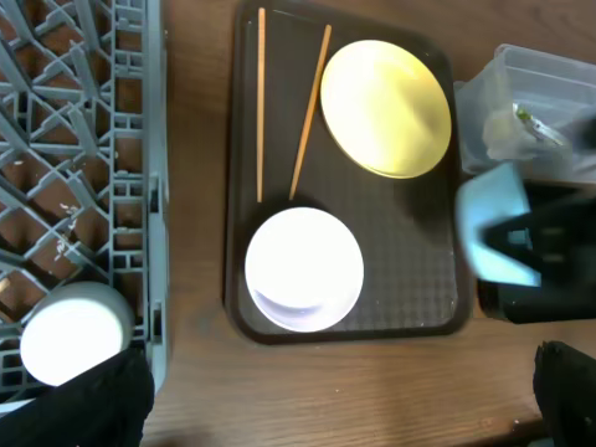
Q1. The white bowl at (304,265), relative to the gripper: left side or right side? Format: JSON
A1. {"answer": "left"}

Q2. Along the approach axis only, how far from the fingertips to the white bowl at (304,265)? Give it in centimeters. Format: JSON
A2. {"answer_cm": 29.7}

